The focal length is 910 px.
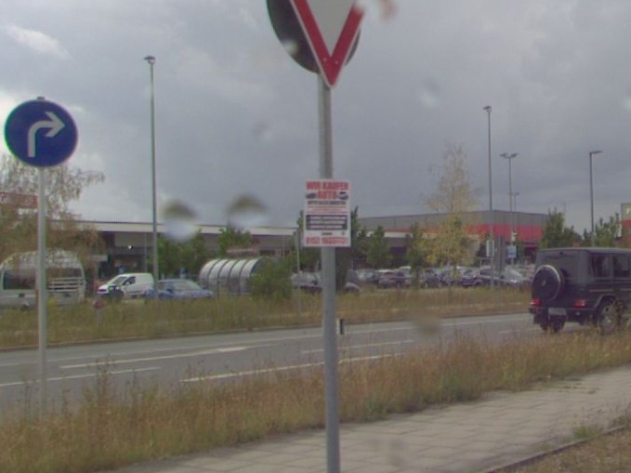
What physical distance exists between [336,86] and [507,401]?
20.2 feet

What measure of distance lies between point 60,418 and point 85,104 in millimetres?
2928

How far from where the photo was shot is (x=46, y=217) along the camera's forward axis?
29953 mm

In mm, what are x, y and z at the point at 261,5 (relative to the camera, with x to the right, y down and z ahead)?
(-225, -1008, 4266)

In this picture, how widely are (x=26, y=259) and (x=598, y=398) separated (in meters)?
23.8

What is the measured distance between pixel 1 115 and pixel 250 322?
18.3m

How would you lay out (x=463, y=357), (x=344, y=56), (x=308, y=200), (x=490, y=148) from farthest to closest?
(x=308, y=200) > (x=490, y=148) > (x=463, y=357) > (x=344, y=56)

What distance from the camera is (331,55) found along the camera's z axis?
14.0 ft

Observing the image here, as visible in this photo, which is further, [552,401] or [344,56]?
[552,401]

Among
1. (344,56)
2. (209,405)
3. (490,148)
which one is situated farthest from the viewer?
(490,148)

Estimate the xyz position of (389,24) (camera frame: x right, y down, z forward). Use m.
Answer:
(0.36, -0.96, 4.33)

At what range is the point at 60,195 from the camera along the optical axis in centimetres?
3119

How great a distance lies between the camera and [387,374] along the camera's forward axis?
11.5 m

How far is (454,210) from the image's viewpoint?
42539 mm

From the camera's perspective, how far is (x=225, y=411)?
9.23 meters

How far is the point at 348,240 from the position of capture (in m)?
45.0

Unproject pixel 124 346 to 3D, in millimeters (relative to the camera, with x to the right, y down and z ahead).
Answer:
(-4085, 2335, 21391)

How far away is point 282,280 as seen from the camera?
35.2 metres

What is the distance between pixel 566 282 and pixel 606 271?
116cm

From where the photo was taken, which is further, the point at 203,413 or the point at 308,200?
the point at 308,200

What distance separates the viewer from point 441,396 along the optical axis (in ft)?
33.0

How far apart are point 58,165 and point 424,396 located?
13.8ft
